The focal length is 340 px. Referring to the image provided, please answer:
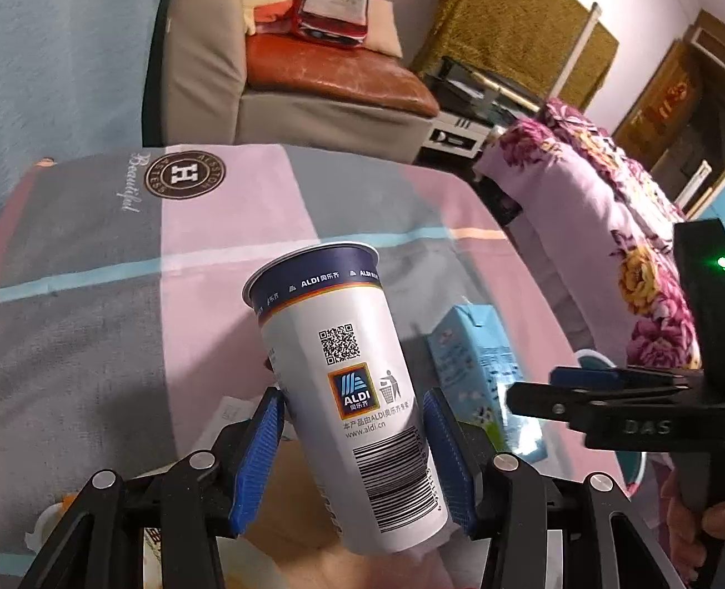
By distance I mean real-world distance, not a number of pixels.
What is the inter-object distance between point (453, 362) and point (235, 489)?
0.19 metres

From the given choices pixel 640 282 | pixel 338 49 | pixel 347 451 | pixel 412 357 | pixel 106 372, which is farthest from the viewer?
pixel 338 49

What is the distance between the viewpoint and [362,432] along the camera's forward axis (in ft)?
0.29

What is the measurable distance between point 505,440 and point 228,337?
187mm

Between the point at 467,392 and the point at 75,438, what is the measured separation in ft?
0.82

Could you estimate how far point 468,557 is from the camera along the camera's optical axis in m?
0.17

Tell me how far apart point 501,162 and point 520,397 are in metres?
0.73

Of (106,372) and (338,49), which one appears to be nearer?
(106,372)

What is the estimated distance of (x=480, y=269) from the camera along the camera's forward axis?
34.3 cm

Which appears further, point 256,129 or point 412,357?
point 256,129

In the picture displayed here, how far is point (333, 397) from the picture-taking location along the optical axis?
0.09 metres

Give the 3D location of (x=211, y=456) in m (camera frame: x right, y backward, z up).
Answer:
(-0.038, -0.072, -0.040)

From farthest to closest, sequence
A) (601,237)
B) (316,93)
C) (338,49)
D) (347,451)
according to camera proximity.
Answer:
1. (338,49)
2. (316,93)
3. (601,237)
4. (347,451)

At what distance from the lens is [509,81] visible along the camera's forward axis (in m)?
1.36

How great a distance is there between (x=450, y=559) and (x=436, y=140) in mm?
1521

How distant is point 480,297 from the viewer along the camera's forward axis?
0.32 m

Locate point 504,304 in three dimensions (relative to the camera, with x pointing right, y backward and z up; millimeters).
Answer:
(143, -325, -9)

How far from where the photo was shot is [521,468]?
0.230 feet

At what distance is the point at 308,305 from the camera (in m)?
0.10

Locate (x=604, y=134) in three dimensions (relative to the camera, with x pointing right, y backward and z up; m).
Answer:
(0.732, -0.759, 0.493)

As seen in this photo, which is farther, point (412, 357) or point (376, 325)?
point (412, 357)

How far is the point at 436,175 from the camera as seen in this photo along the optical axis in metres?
0.44

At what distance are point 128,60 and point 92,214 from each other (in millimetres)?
479
